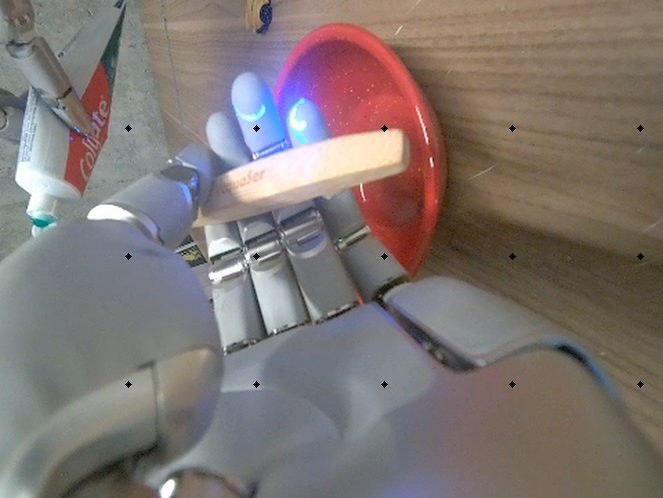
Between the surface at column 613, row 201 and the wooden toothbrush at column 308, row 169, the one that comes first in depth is the wooden toothbrush at column 308, row 169.
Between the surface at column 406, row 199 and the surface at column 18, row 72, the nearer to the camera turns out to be the surface at column 406, row 199.
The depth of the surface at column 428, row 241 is 6.4 inches.
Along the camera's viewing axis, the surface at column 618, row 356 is 6.6 inches out.
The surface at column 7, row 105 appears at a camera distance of 6.9 inches.
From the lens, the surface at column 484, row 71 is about 7.0 inches away.
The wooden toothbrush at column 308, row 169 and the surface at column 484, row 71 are 4.8 inches apart.
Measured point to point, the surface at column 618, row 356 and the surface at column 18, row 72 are 40.6 inches apart.
